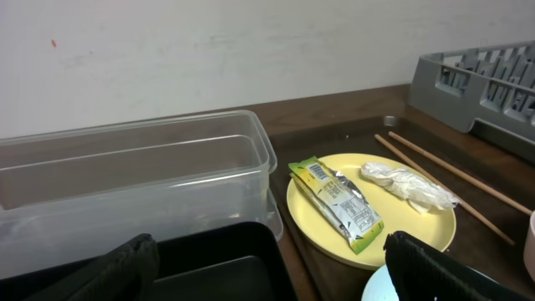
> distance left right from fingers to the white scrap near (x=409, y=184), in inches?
The sideways correction needed to align the end effector with the white scrap near (x=409, y=184) is 6.5 inches to the right.
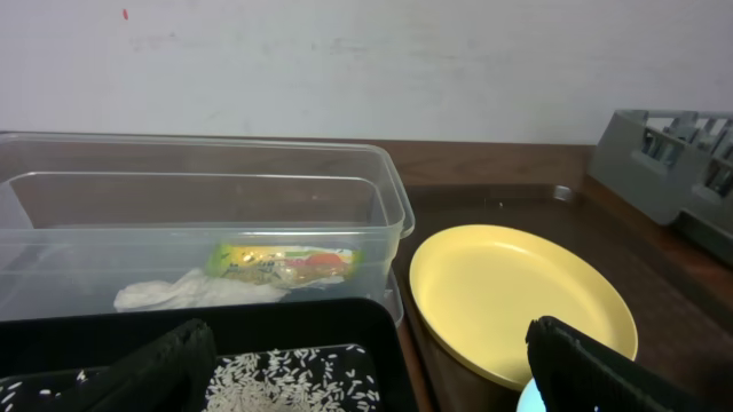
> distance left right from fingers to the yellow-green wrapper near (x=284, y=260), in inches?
The sideways correction needed to align the end effector with the yellow-green wrapper near (x=284, y=260) is 2.6 inches to the left.
